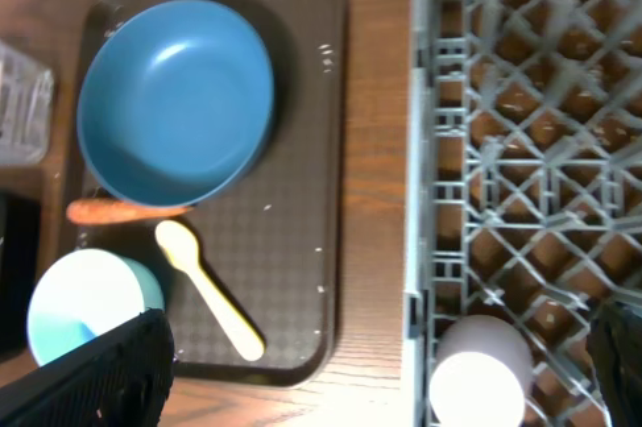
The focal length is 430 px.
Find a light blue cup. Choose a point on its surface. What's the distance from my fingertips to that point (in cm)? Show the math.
Where the fingertips would meet: pixel (371, 344), depth ≈ 9.5 cm
Light blue cup: pixel (96, 289), depth ≈ 42.1 cm
Forward = object depth − fingertip depth = 42.1 − 9.5 = 32.6 cm
Right of the fingertips ≈ -27.4 cm
Down from the fingertips ≈ 6.6 cm
Straight-line distance = √(forward² + right² + down²) = √(32.6² + (-27.4)² + 6.6²) = 43.1 cm
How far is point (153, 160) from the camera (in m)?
0.436
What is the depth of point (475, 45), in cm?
39.2
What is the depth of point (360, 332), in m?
0.385
